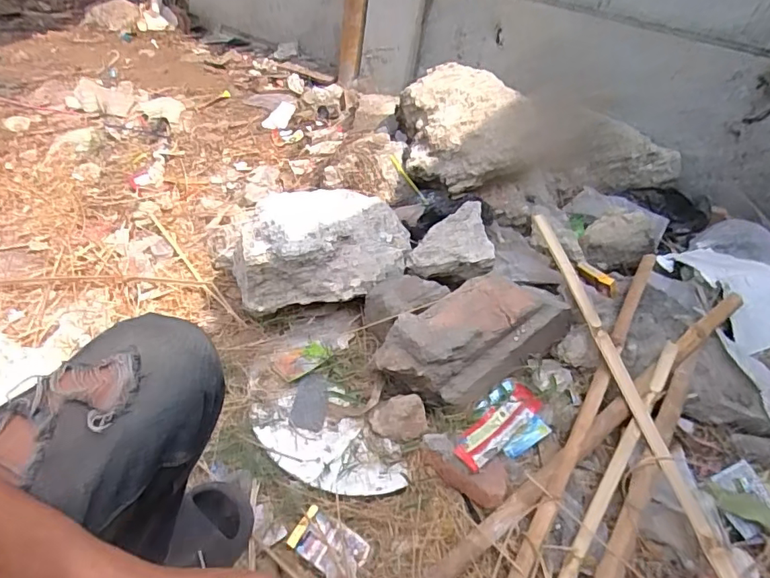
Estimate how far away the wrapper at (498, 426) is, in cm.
86.9
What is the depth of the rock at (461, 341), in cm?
92.2
